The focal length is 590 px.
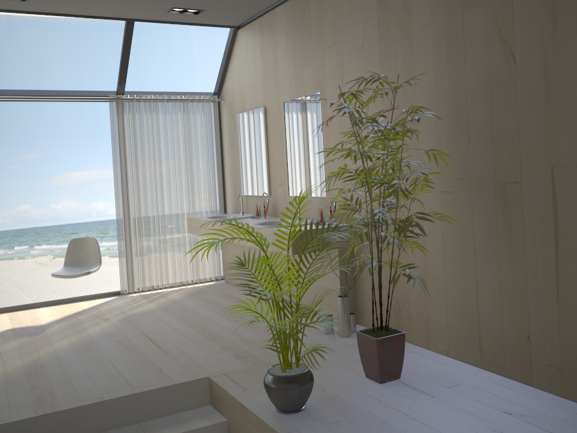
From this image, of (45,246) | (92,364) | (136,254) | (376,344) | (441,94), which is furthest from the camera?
(45,246)

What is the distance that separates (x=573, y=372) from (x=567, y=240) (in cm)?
65

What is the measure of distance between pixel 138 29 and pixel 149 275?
37.5ft

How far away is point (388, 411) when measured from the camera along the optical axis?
3008 millimetres

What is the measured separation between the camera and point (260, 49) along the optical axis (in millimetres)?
5726

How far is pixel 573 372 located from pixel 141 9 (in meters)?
4.48

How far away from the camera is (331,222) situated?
3.21 meters

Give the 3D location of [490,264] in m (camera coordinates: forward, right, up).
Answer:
(3.36, 1.15, -0.27)

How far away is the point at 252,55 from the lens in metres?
5.90

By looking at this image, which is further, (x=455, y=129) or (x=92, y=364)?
(x=92, y=364)

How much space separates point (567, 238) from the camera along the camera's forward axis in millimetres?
2899

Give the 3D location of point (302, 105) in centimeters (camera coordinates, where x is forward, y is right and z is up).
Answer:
(511, 12, 97)

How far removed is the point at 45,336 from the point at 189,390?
6.06 ft

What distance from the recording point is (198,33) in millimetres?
16294

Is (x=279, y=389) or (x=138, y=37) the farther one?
(x=138, y=37)

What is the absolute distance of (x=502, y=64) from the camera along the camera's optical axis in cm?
314

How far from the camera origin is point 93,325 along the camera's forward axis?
5125 mm

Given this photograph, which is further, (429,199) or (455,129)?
(429,199)

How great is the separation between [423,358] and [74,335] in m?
2.77

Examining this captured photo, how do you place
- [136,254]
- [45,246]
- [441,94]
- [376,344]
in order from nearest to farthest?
[376,344] < [441,94] < [136,254] < [45,246]

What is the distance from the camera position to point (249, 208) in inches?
247

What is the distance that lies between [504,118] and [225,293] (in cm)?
371

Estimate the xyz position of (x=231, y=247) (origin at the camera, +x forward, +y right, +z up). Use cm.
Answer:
(645, -61, -33)
